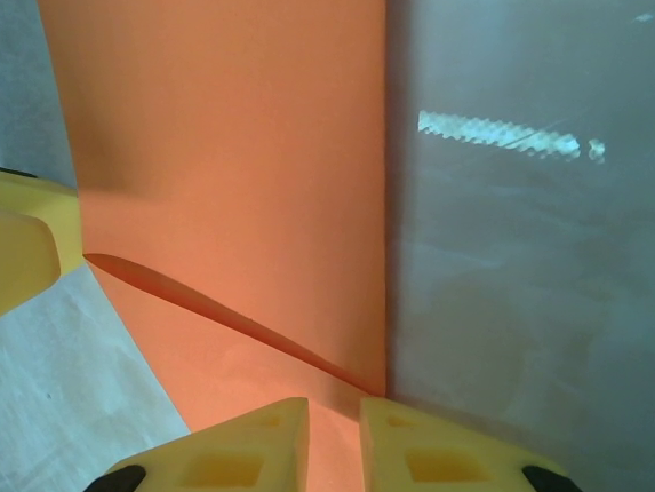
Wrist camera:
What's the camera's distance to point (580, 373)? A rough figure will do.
0.07 m
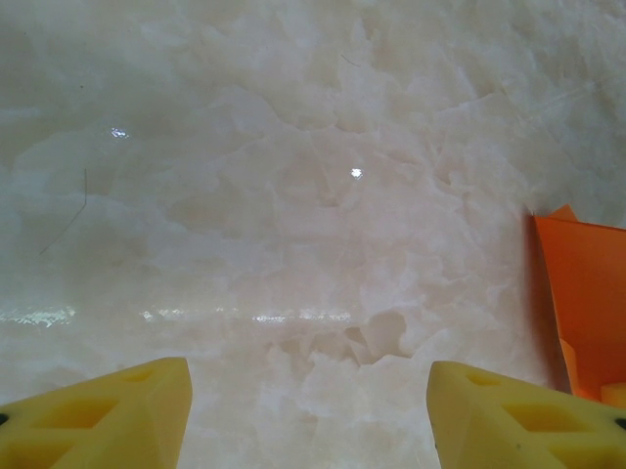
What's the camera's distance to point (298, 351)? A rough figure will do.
0.19 m
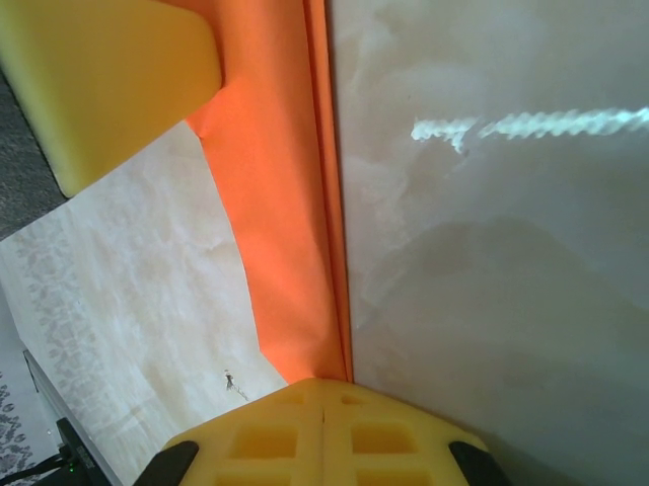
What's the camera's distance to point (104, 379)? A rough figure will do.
0.26 m
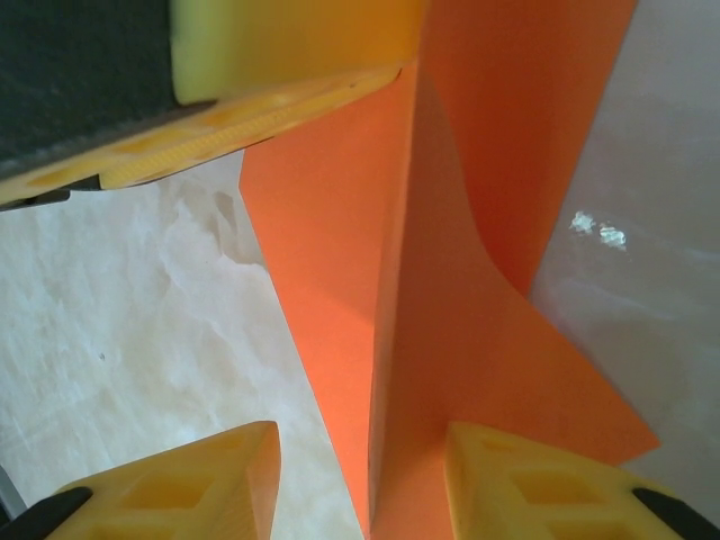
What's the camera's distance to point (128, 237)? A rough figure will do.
0.18 m
